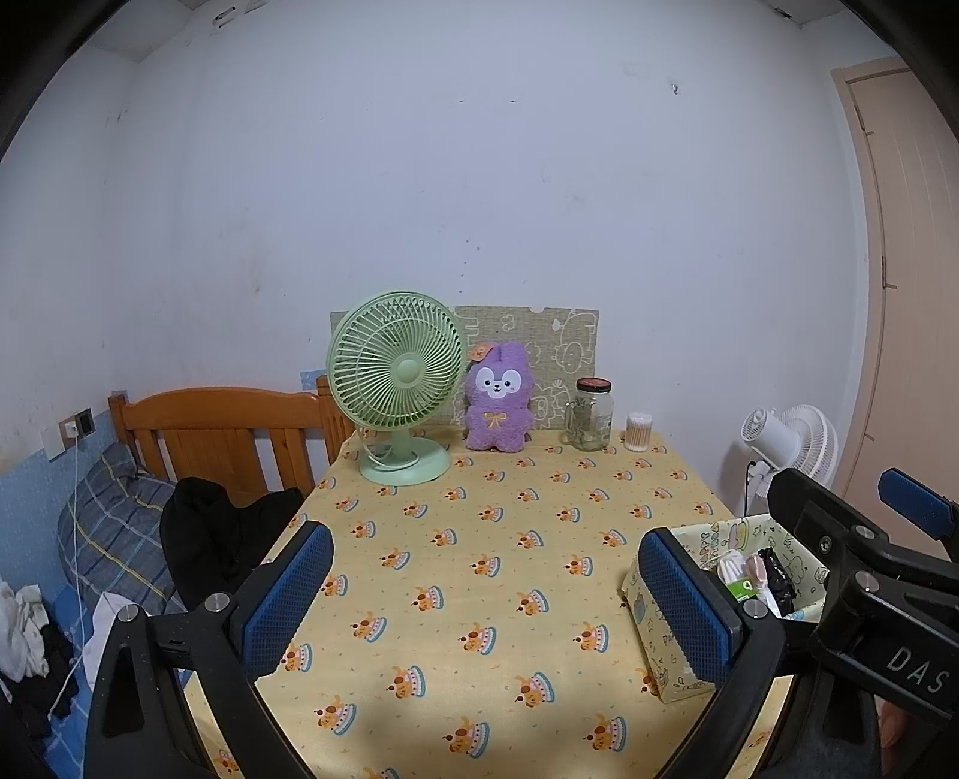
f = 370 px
What is the longest measurement of the purple plush toy, in millimeters?
Answer:
217 mm.
Measure the width of the purple plush toy from the image. Use millimeters.
Answer:
127 mm.
Tell me the distance between the purple plush toy at column 501, row 380 and the white floor fan at column 797, row 436. Use millimeters.
Answer:
760 mm.
How far into the scene is the white floor fan at column 797, row 436, counting from the camera, in millimeters?
Answer:
674 mm.
Which object has the greater depth, the green fan at column 397, row 353 or the purple plush toy?
Answer:
The purple plush toy.
